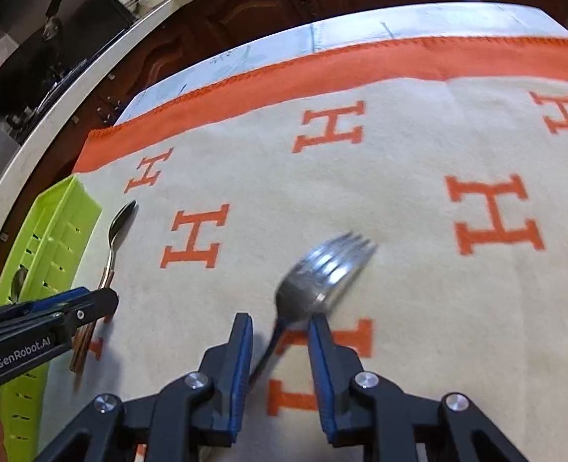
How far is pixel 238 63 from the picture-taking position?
33.9 cm

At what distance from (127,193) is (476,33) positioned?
1.254 ft

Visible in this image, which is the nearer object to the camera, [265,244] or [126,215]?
[265,244]

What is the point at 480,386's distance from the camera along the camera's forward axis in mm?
88

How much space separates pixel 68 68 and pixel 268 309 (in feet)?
2.886

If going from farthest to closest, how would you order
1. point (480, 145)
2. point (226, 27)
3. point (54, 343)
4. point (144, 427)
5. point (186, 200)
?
point (226, 27)
point (186, 200)
point (480, 145)
point (54, 343)
point (144, 427)

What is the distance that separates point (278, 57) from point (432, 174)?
9.59 inches

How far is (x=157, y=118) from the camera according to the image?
0.326m

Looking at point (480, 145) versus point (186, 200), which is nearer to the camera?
point (480, 145)

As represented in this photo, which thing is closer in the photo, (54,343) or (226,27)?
(54,343)

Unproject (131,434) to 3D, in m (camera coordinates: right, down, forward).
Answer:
(-0.040, 0.054, 0.059)

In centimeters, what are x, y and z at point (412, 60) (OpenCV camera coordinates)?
(10.6, -14.2, 20.6)

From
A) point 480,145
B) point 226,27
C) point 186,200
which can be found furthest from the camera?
point 226,27

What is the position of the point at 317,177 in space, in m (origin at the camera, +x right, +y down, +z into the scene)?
(0.020, -0.031, 0.175)

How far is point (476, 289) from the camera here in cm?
10.8

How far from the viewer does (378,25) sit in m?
0.276

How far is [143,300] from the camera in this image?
17.8 cm

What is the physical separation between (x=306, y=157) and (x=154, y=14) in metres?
0.690

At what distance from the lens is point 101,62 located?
44.2cm

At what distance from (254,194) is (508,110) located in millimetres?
180

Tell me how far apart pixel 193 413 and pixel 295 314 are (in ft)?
0.225

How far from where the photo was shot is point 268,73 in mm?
274

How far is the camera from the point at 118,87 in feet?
1.658
